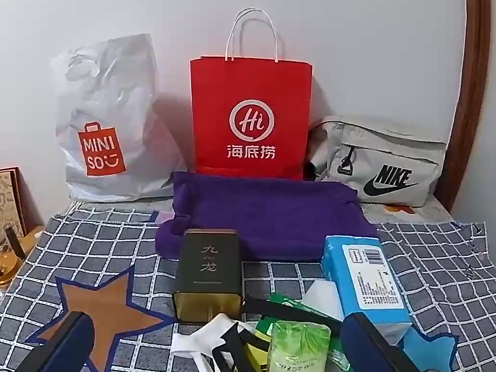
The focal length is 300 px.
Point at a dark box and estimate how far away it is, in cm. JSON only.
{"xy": [209, 276], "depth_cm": 34.1}
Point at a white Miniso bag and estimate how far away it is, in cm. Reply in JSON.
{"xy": [108, 123], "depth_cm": 45.6}
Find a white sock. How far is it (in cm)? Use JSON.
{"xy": [209, 336], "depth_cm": 30.7}
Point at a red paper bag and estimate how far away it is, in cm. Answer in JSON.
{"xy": [252, 118], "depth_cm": 53.1}
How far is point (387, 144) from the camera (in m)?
0.538
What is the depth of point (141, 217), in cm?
54.2
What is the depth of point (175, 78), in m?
0.597
